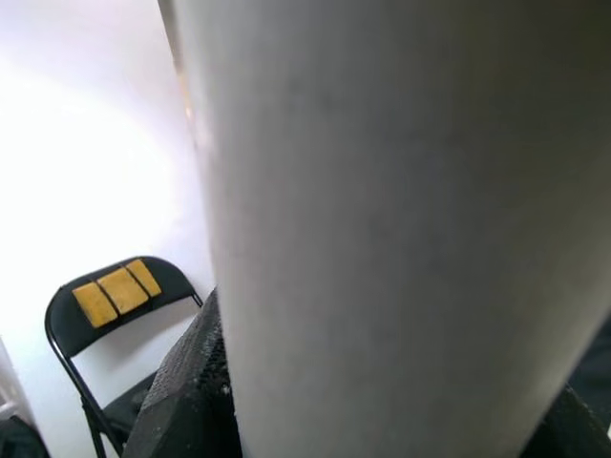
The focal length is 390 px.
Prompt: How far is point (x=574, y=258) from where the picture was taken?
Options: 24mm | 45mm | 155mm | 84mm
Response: 45mm

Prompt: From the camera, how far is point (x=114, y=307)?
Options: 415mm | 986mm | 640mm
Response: 986mm

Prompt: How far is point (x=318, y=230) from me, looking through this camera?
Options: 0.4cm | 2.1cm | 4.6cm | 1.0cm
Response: 4.6cm

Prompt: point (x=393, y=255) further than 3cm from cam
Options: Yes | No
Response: Yes

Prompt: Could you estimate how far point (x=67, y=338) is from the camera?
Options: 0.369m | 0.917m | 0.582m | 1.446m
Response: 0.917m

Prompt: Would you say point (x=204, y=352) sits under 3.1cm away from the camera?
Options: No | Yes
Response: No

